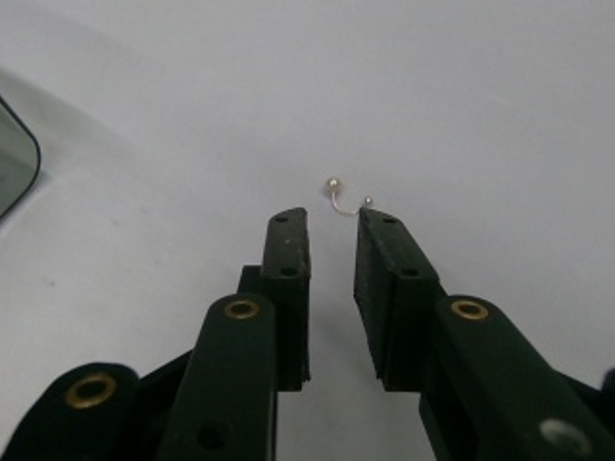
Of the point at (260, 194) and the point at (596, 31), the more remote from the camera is the point at (596, 31).
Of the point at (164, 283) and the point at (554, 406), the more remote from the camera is the point at (164, 283).
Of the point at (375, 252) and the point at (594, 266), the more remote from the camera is the point at (594, 266).
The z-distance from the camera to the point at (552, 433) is 4.9 centimeters.
